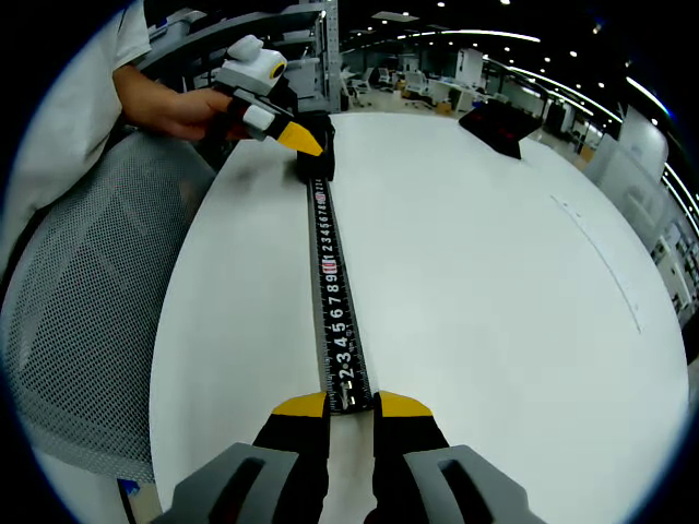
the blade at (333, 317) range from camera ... 6 inches
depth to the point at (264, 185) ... 11 inches
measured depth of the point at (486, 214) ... 9 inches
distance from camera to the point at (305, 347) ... 6 inches
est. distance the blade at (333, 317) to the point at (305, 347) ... 1 inch
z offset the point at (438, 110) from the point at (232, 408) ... 126 inches
